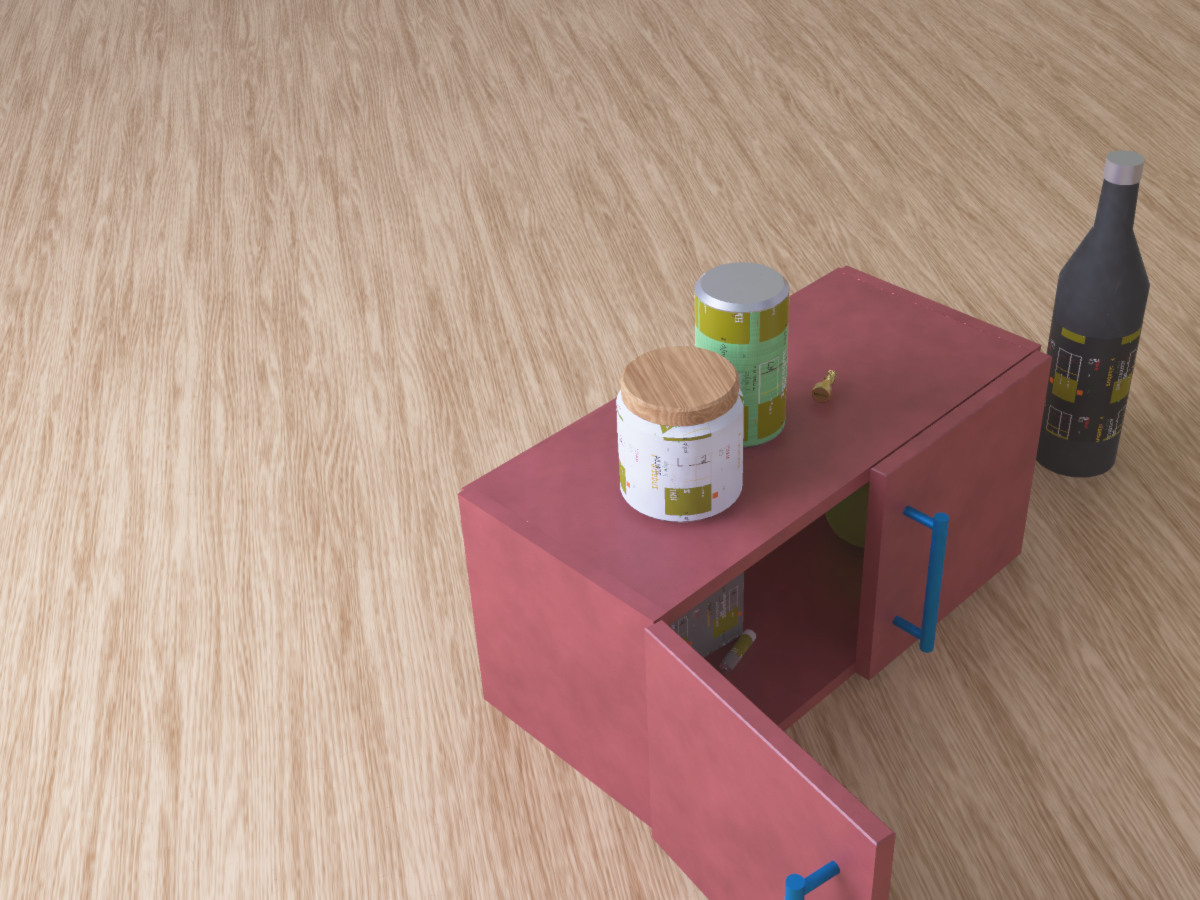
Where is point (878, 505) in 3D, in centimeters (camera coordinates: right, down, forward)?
(20.0, 4.0, 107.1)

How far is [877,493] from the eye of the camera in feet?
3.497

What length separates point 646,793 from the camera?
3.439ft

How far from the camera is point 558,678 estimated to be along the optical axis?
1.068 meters

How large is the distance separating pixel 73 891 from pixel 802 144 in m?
1.334

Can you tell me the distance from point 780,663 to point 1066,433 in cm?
37.7

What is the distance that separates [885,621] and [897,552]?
65 millimetres

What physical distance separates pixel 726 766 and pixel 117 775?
49.7 cm

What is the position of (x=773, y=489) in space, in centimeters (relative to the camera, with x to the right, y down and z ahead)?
(12.2, 2.8, 104.4)

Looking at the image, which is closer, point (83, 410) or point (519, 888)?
point (519, 888)

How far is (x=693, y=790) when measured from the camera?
0.965 metres

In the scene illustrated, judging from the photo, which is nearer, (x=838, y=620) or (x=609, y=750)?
(x=609, y=750)

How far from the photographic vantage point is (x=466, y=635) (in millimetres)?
1237

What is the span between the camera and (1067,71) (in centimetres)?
213.0

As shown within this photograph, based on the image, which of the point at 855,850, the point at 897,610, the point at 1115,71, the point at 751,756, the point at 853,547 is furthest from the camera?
the point at 1115,71

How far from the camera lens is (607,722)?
1.044 m

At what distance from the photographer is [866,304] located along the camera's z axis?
1.240 meters
